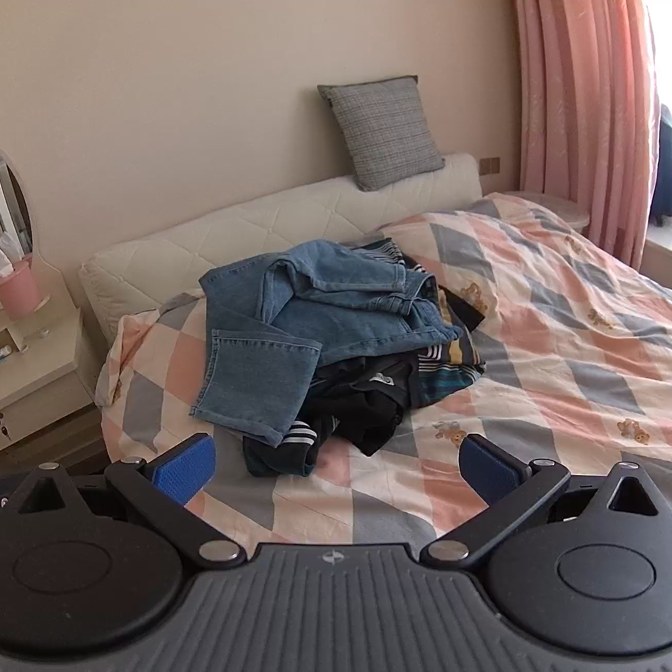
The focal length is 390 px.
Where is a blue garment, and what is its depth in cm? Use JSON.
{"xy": [307, 306], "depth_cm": 68.4}
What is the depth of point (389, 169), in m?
1.186
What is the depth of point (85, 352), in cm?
91.2
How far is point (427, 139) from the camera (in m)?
1.222
